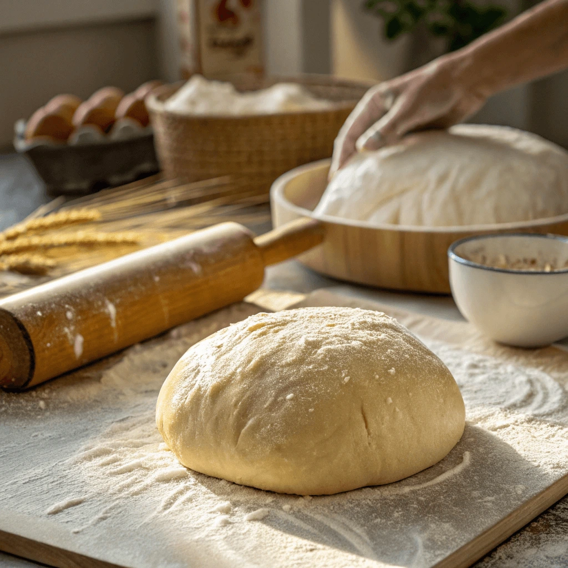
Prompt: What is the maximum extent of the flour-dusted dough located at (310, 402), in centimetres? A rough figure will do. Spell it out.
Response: nineteen centimetres

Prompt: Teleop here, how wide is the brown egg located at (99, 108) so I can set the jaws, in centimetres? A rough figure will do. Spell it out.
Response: four centimetres

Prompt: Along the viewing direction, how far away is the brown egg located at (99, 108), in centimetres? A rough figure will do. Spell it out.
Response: one hundred twenty centimetres

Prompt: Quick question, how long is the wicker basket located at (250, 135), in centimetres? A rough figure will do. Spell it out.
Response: twenty-two centimetres

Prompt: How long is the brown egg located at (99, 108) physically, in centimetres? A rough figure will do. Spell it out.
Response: six centimetres

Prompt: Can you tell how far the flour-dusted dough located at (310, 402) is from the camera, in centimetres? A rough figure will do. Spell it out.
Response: seventy-one centimetres

